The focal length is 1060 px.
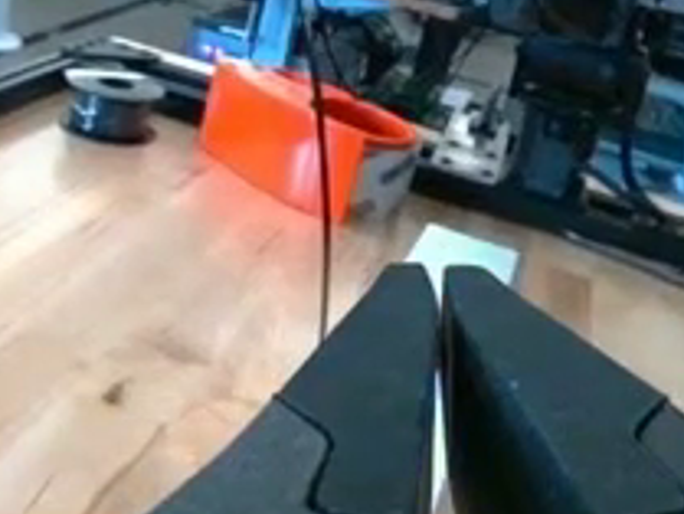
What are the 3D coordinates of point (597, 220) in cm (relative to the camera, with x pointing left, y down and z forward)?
(-18.4, -2.8, 76.7)

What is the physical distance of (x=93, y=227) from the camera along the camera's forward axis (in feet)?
1.970

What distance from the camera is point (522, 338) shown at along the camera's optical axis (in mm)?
87

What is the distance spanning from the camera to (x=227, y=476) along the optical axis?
6.6 centimetres

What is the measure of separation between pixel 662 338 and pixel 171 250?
0.976 feet

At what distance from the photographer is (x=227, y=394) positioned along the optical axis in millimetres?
476

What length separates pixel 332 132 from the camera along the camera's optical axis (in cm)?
68.7

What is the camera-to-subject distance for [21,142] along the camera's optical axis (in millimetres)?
696

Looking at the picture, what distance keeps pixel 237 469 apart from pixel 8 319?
44.9cm

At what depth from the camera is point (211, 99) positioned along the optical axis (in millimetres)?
753

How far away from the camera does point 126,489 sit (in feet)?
1.322

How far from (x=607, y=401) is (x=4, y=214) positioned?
0.556m

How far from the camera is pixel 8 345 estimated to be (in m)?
0.471

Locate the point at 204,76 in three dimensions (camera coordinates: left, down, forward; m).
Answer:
(0.113, -0.148, 0.859)

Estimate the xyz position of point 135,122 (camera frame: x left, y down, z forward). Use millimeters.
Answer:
(146, -96, 743)
